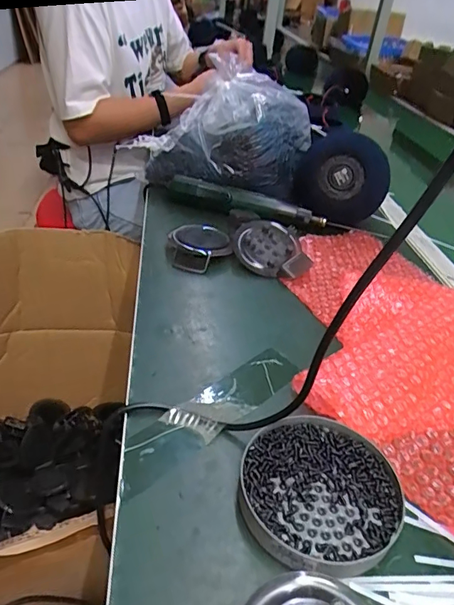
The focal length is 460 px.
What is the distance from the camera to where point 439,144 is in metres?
1.352

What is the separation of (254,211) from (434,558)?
1.585ft

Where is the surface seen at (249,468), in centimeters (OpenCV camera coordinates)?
(1.6, 12.0, 33.3)

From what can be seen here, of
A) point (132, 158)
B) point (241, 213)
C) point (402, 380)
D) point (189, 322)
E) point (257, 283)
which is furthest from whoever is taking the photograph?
point (132, 158)

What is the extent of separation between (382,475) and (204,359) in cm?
18.6

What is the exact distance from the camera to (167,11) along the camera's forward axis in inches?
41.97

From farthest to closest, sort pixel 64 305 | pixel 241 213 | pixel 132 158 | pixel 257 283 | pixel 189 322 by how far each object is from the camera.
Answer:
pixel 132 158 > pixel 64 305 > pixel 241 213 > pixel 257 283 > pixel 189 322

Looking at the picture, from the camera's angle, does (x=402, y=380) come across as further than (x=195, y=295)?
No

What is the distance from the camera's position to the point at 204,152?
690 millimetres

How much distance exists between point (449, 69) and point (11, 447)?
1.527m

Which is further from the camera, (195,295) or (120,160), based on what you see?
(120,160)

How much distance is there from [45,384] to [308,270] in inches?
27.45

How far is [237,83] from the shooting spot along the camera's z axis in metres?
0.706

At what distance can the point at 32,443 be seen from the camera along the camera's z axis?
981mm

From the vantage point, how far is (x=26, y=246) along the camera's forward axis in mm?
841

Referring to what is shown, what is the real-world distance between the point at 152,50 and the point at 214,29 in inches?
51.26

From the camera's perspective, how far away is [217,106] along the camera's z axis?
696 mm

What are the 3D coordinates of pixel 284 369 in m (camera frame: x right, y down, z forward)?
(0.056, 0.065, 0.452)

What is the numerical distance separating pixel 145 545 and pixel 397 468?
197mm

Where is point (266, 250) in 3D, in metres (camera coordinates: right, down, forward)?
(0.050, -0.066, 0.595)

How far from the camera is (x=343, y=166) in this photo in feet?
2.120

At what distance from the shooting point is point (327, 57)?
6.782 feet
